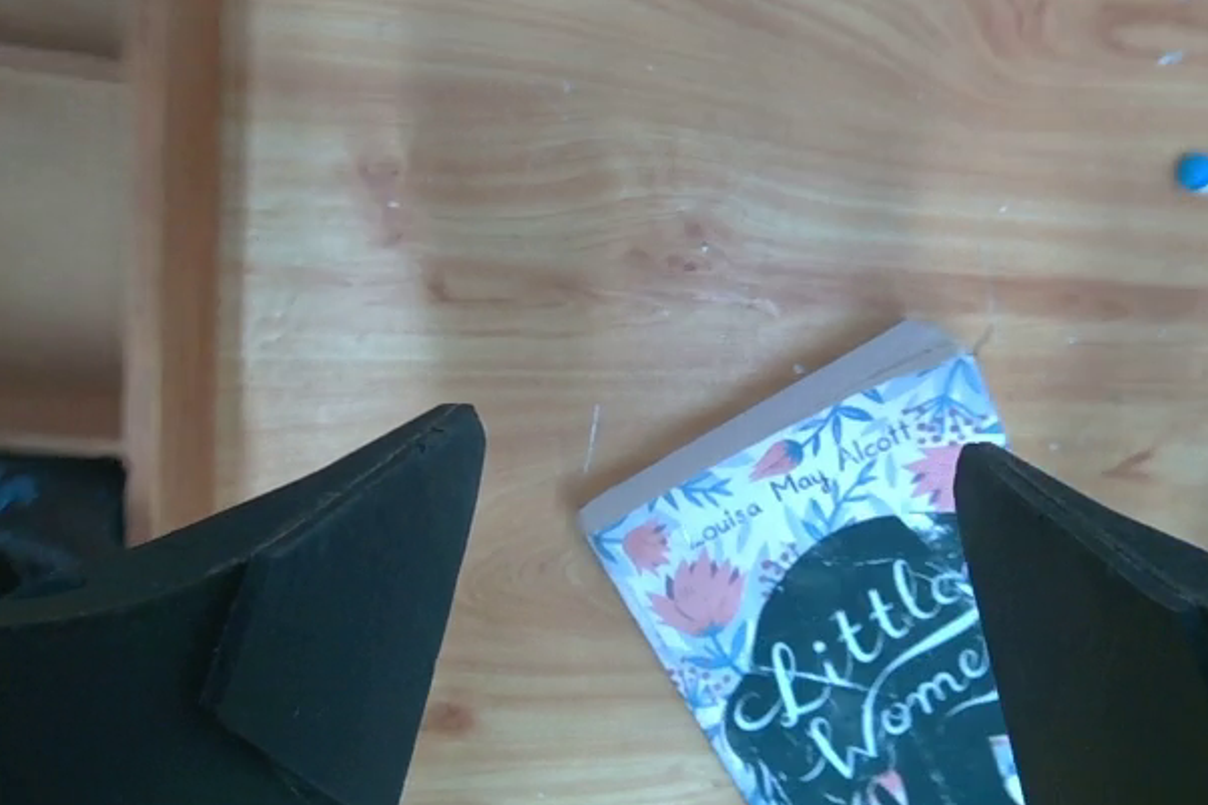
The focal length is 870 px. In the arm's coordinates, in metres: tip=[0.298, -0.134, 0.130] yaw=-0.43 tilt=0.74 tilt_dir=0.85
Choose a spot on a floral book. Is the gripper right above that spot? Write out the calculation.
Floral book: pixel (773, 543)
Where the gripper would land: (614, 336)
Gap right in the picture ≈ 0.048 m
Gap up in the picture ≈ -0.063 m
Picture right, in the arm's axes = (cos(yaw), sin(yaw)) = (cos(-0.43), sin(-0.43)) = (0.909, -0.417)
Picture up, in the arm's axes = (-sin(yaw), cos(yaw)) = (0.417, 0.909)
Move = gap right × picture right + gap up × picture up = 0.048 × (0.909, -0.417) + (-0.063) × (0.417, 0.909) = (0.017, -0.077) m
Goal = tip + move = (0.298, -0.134) + (0.017, -0.077) = (0.315, -0.211) m
Length of the move = √(0.017² + (-0.077)²) = 0.079 m
Lined up (within 0.02 m)? 0.079 ≥ 0.02, so no
